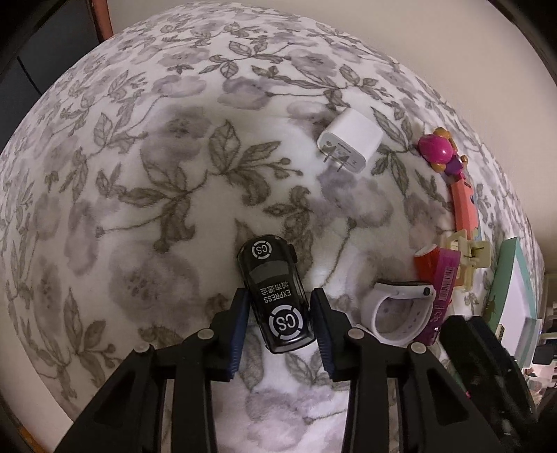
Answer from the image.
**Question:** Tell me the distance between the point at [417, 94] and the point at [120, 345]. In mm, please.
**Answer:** 456

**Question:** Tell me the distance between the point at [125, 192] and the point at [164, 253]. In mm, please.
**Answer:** 64

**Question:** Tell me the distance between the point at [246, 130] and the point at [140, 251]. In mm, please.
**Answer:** 125

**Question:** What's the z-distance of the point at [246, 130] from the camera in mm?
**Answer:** 159

